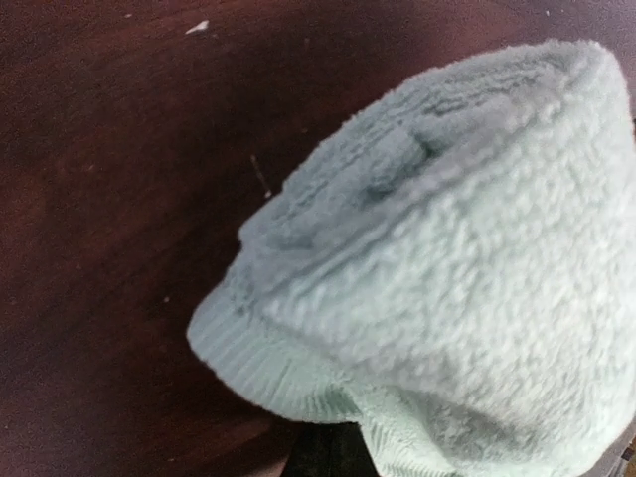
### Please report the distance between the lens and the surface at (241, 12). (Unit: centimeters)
Roughly 6.7cm.

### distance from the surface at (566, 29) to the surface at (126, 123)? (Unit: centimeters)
Roughly 20.2cm.

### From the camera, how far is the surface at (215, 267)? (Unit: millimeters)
Roughly 76mm.

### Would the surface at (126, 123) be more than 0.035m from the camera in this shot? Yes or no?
Yes.

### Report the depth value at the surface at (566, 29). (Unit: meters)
Roughly 0.119m.

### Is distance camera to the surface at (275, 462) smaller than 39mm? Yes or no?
No.

